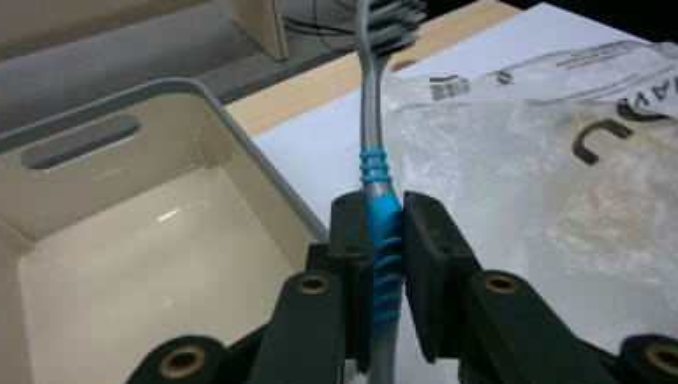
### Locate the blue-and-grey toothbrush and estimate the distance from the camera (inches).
(x=379, y=224), 3.5 inches

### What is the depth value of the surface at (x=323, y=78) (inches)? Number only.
19.5

